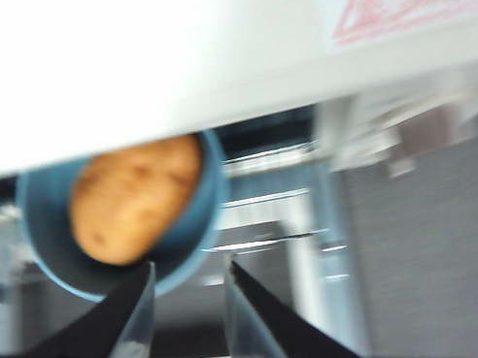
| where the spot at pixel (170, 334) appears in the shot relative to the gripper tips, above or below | below |
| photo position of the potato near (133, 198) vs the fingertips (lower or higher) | higher |
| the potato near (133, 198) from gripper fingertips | 111 mm |
